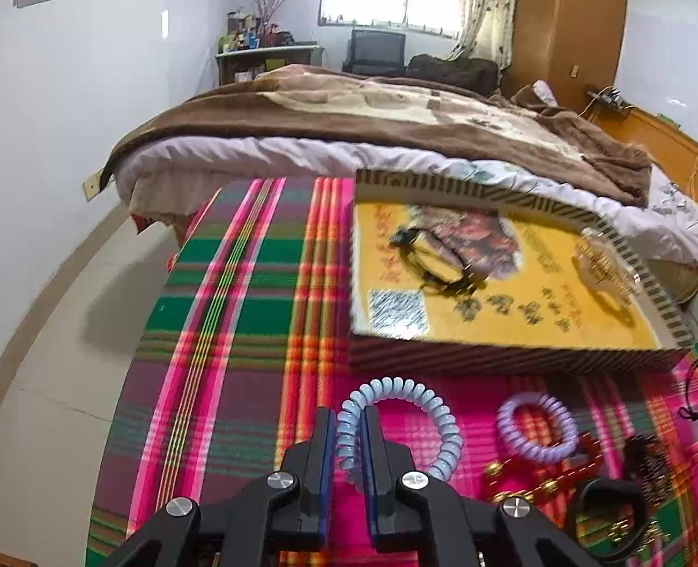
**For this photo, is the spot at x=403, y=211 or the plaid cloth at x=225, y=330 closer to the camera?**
The plaid cloth at x=225, y=330.

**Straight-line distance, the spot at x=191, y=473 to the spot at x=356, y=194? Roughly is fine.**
~30 cm.

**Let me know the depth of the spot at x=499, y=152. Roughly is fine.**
~74 cm.

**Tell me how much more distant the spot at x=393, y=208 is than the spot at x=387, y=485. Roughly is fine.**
~27 cm.

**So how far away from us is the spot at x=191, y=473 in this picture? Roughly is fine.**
~13 cm.

